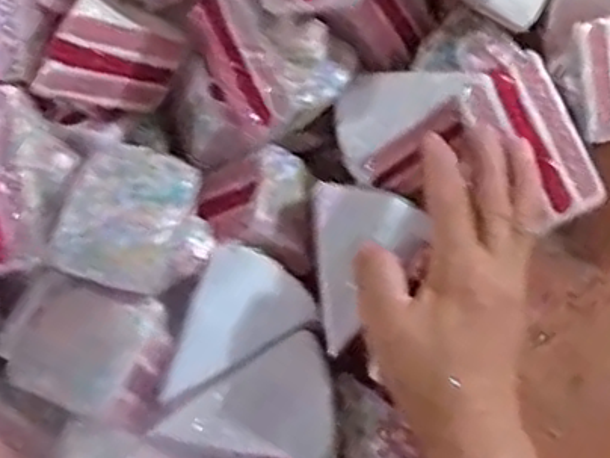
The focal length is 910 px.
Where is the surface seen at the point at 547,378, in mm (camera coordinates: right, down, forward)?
(135, 82, 500)

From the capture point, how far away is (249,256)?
0.48 m

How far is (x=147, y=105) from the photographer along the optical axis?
1.772 feet

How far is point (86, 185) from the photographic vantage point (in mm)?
457

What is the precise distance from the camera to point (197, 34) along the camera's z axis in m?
0.53

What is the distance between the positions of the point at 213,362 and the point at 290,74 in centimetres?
15.3

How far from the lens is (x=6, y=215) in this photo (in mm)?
474

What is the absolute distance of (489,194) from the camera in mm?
468

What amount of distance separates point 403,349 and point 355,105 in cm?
16.3

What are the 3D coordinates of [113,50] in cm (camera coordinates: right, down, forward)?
(-10.0, -9.6, 49.2)

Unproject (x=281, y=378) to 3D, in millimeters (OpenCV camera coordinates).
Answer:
(-10, 72, 455)

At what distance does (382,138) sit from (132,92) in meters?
0.15

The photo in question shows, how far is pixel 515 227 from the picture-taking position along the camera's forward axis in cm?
45.3

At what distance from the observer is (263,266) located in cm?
47.7

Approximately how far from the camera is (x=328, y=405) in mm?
454
